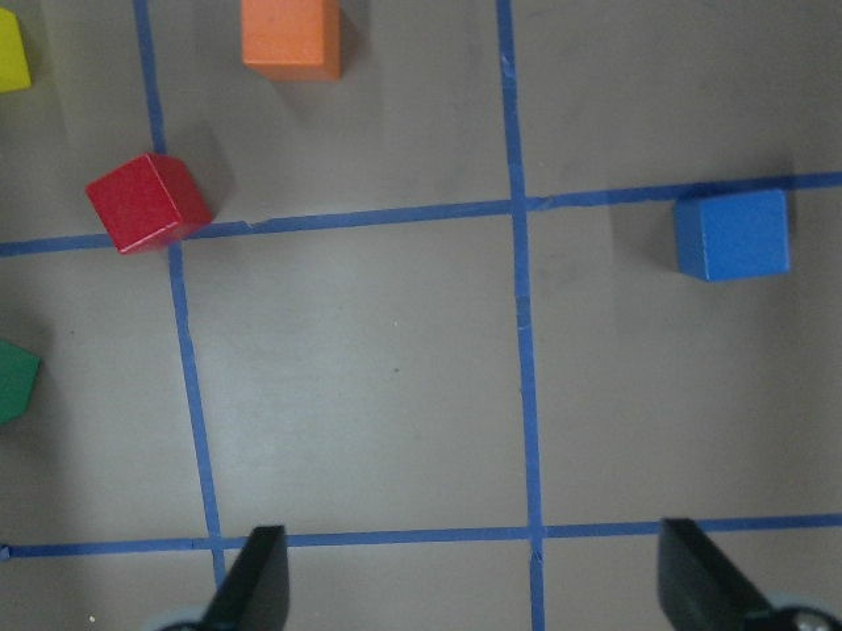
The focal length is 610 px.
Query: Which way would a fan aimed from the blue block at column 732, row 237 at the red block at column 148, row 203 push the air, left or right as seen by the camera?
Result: Left
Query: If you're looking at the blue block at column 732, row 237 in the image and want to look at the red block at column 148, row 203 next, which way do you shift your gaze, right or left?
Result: Left
